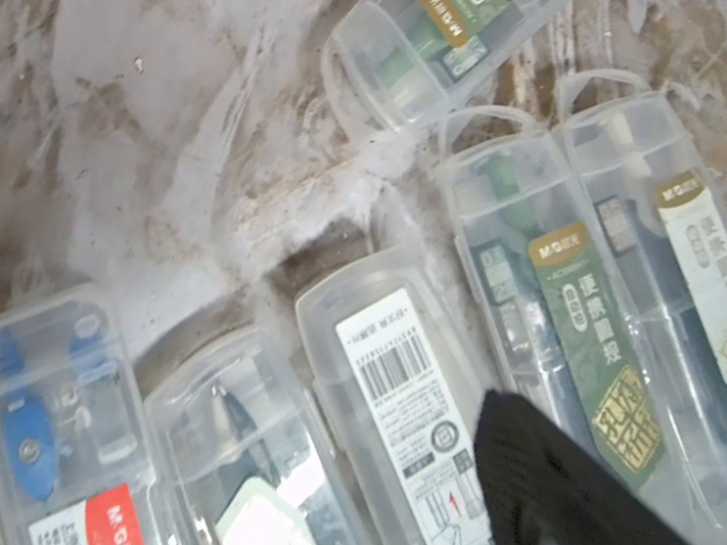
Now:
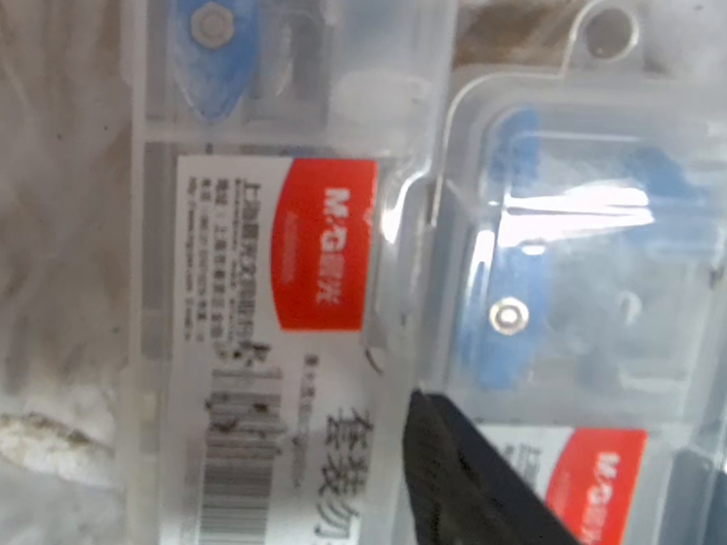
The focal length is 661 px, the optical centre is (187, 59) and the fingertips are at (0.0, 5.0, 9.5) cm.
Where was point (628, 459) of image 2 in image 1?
[125, 505]
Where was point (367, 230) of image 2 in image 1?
out of view
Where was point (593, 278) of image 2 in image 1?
[56, 408]
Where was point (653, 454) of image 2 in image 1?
[138, 495]
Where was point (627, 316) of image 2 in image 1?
[85, 421]
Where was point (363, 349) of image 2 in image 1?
out of view
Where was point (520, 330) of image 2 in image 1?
[37, 456]
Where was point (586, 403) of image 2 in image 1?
[88, 483]
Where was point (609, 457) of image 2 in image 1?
[114, 509]
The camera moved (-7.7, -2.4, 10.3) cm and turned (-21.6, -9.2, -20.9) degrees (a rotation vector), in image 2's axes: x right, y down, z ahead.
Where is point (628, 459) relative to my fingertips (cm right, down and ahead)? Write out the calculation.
Match in image 1: (125, 505)
Lens distortion: small
Without the rotation = (125, 505) rotated by (21.6, 9.2, 20.9) degrees = (142, 181)
Parallax in x = 142 - 628 = -486 px
Pixels from centre = 142 - 187 = -45 px
Depth = (focal length * move right - pixels from centre * move ahead) / parallax = (661 * (-7.7) - (-45) * 10.3) / (-486) = (-5089.7 - (-463.5)) / (-486) = -4626.2 / (-486) = 9.5 cm
Right of the camera ~ 6.4 cm
Down from the camera ~ 5.4 cm
Offset = (right, down, depth) - fingertips = (6.4, 5.4, 9.5) - (0.0, 5.0, 9.5) = (6.4, 0.4, 0.0) cm
Between the fingers? no
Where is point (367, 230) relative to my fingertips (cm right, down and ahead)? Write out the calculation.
Match in image 1: out of view, so can't triangulate
Estimated depth ~ 9.2 cm
Right of the camera ~ 2.5 cm
Down from the camera ~ 2.2 cm
Offset = (right, down, depth) - fingertips = (2.5, 2.2, 9.2) - (0.0, 5.0, 9.5) = (2.5, -2.8, -0.3) cm
Between the fingers? no
